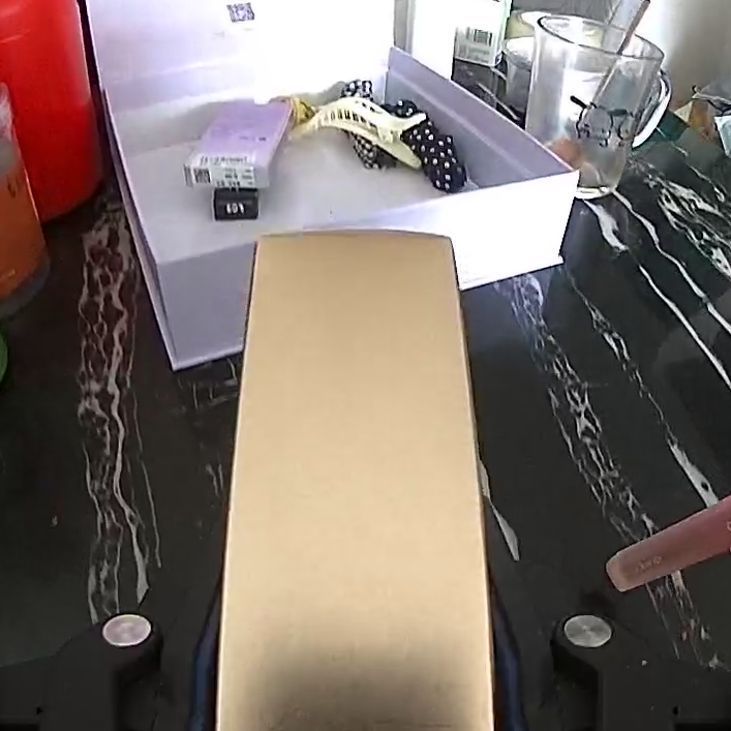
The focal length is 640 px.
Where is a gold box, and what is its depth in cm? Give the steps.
Pixel: (359, 536)
Opposite edges: (226, 551), (483, 551)
Span in the image = 483 − 226 = 257 px
Actual span ≈ 3.4 cm
Depth = focal length × actual span / span in the image = 640 × 3.4 / 257 = 8.5 cm
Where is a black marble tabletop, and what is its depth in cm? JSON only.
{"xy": [695, 360], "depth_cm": 29.4}
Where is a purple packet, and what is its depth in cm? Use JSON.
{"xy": [240, 148], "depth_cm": 35.4}
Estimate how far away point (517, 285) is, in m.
0.331
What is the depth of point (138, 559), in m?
0.213
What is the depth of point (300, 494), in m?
0.085
